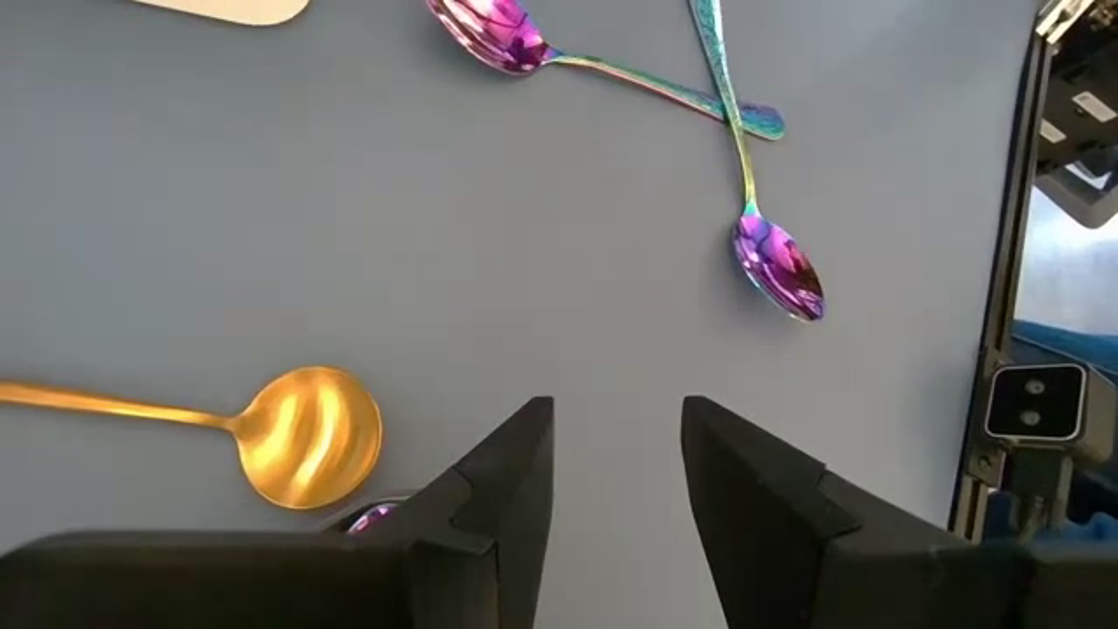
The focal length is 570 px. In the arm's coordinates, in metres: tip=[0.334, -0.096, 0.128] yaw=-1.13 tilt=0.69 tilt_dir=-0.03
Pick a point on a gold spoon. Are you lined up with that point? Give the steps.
Gold spoon: at (315, 434)
Spot straight below the gripper: (475, 444)
Gap right in the image ≈ -0.060 m
Gap up in the image ≈ 0.002 m
Image right, in the arm's axes = (cos(yaw), sin(yaw)) = (cos(-1.13), sin(-1.13)) = (0.427, -0.904)
Image up, in the arm's axes = (-sin(yaw), cos(yaw)) = (0.904, 0.427)
Move = gap right × image right + gap up × image up = -0.060 × (0.427, -0.904) + 0.002 × (0.904, 0.427) = (-0.024, 0.055) m
Goal = tip + move = (0.334, -0.096) + (-0.024, 0.055) = (0.310, -0.041) m
Length of the move = √((-0.024)² + 0.055²) = 0.060 m
Lined up (within 0.02 m)? 0.060 ≥ 0.02, so no
